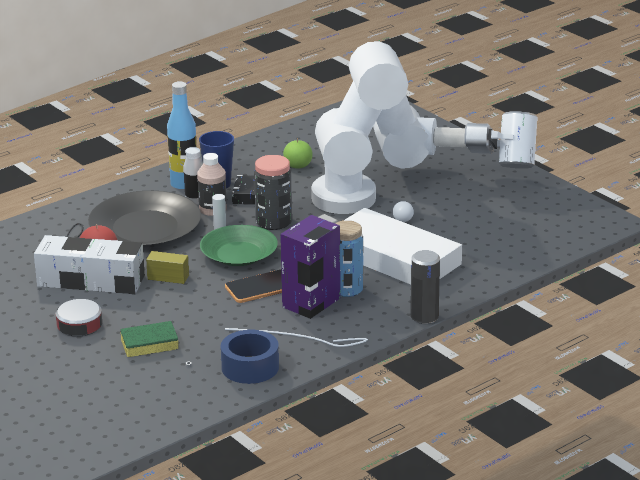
Pixel [381, 134] and the sponge located at [149, 339]: which one is nearer to the camera?
the sponge located at [149, 339]
So how far away from us is the bottle located at [179, 134] in this picture? No need to be exact.
roughly 3.8 m
Depth to the box located at [399, 244], please. No need to be exact.
roughly 3.6 m
In the actual world, pixel [326, 264] is how far from the sponge located at [149, 339]? No need to be exact.
roughly 0.4 m
At what distance from the camera does pixel [72, 325] appear? No need to be exact.
roughly 3.3 m
